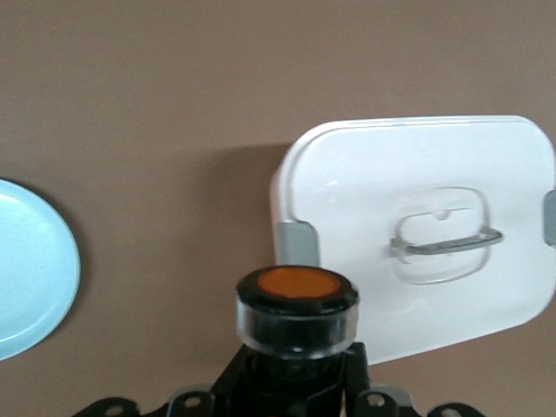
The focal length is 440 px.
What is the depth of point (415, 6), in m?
0.589
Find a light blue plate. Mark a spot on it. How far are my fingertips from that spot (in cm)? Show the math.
Where the fingertips would meet: at (299, 381), depth ≈ 16.4 cm
Light blue plate: at (20, 246), depth ≈ 43.4 cm
Forward = object depth - fingertip depth = 43.4 - 16.4 = 27.0 cm
Right of the fingertips ≈ -29.8 cm
Down from the fingertips ≈ -3.3 cm
Distance = √(forward² + right² + down²) = √(27.0² + (-29.8)² + (-3.3)²) = 40.3 cm
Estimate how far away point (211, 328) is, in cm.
51.8
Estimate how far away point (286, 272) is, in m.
0.138
